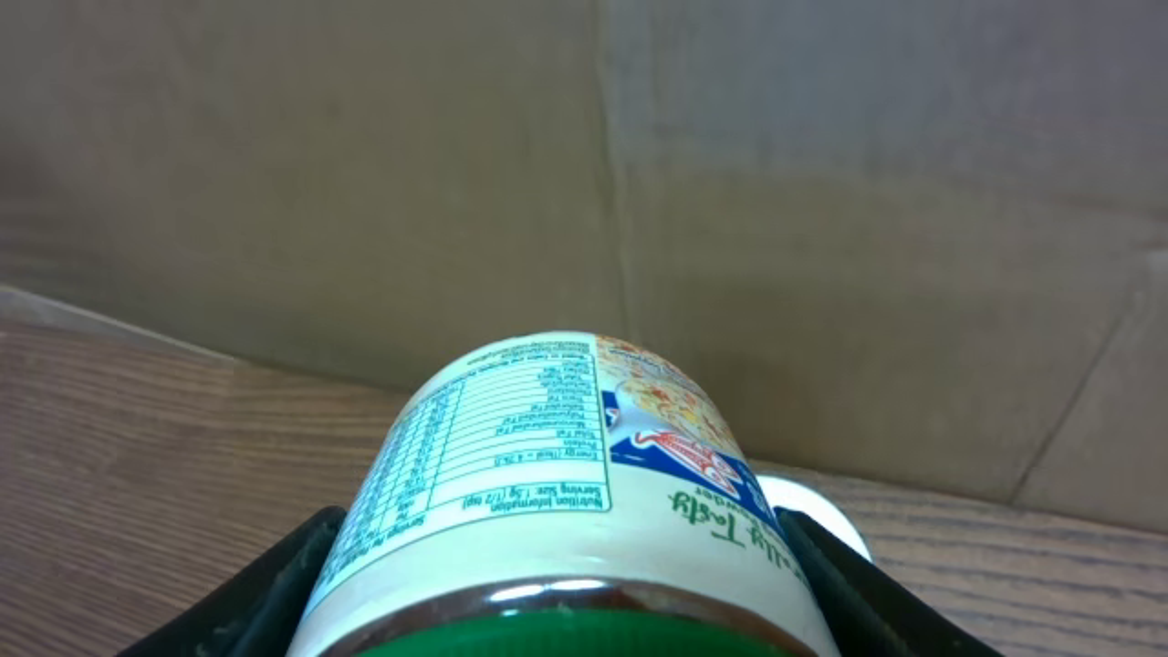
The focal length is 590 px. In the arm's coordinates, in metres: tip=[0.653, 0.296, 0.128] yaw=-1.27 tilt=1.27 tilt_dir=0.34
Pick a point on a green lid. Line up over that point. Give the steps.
Green lid: at (553, 630)
Spot straight below the gripper: (577, 542)
Error right in the image ≈ 0.002 m
Error up in the image ≈ -0.025 m
Image right, in the arm's axes = (cos(yaw), sin(yaw)) = (cos(-1.27), sin(-1.27)) = (0.296, -0.955)
Image up, in the arm's axes = (-sin(yaw), cos(yaw)) = (0.955, 0.296)
Move = error right × image right + error up × image up = 0.002 × (0.296, -0.955) + (-0.025) × (0.955, 0.296) = (-0.023, -0.009) m
Target = tip + move = (0.653, 0.296) + (-0.023, -0.009) = (0.630, 0.287) m
Length of the move = √((-0.023)² + (-0.009)²) = 0.025 m
Lined up before moving (within 0.02 m)? 0.025 ≥ 0.02, so no
